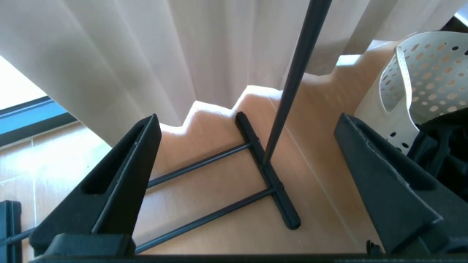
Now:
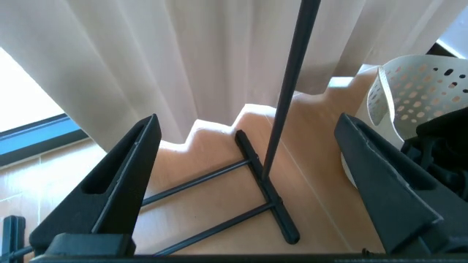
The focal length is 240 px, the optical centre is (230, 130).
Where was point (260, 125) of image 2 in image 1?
[262, 107]
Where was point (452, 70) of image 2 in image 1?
out of view
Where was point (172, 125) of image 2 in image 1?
[168, 108]
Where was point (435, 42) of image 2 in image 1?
[453, 16]
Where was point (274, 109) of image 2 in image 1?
[278, 92]
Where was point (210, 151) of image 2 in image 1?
[210, 134]
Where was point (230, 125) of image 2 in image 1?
[231, 108]
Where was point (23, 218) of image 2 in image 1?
[19, 203]
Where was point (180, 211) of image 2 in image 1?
[179, 196]
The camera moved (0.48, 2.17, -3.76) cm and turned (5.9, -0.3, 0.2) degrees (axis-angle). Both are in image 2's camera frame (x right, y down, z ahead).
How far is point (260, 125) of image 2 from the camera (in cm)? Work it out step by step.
Match in image 1: (262, 107)
Lens distortion: small
Corrected for the turn = (262, 107) rotated by (-5.9, 0.3, -0.2) degrees = (263, 132)
Shift in y = 132 - 125 = 7 px, too small to triangulate
Depth by eye ~ 89.4 cm
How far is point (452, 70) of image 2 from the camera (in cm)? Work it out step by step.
Match in image 1: out of view, so can't triangulate
Depth by eye ~ 64.5 cm
